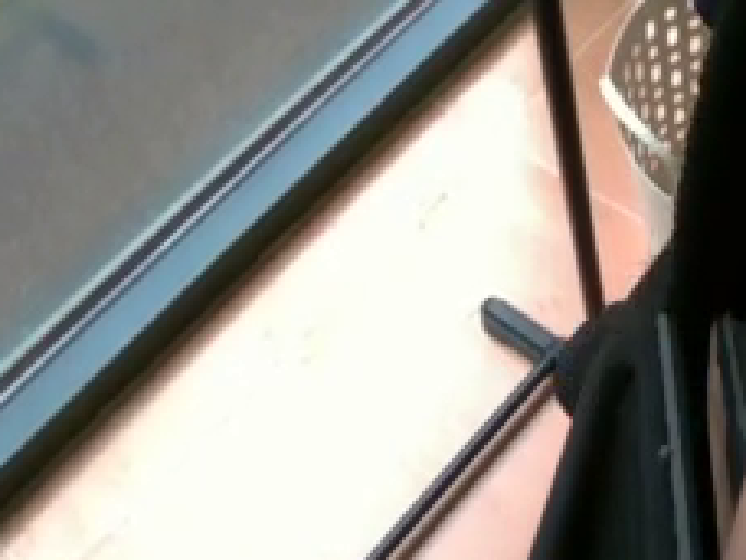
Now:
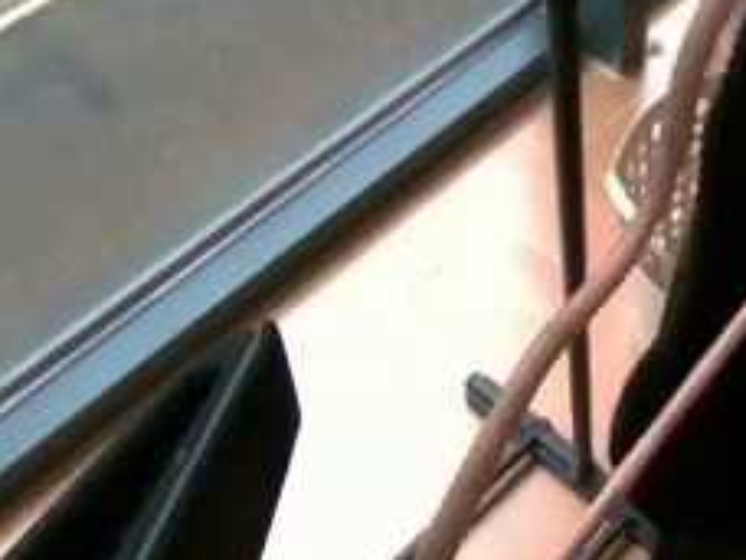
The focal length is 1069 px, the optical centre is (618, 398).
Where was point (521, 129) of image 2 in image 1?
[516, 43]
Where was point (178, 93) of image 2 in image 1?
[159, 39]
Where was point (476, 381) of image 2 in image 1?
[492, 306]
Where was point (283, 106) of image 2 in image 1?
[268, 43]
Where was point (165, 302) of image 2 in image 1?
[173, 256]
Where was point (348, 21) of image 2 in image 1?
out of view
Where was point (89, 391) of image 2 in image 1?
[108, 351]
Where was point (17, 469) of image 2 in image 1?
[47, 435]
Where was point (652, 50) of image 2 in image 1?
out of view
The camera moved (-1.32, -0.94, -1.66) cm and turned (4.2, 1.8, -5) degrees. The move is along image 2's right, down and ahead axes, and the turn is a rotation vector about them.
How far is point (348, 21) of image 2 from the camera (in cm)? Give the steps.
In image 1: out of view, so can't triangulate
Depth ≈ 138.7 cm
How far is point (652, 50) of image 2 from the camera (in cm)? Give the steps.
In image 1: out of view, so can't triangulate
Depth ≈ 170.1 cm
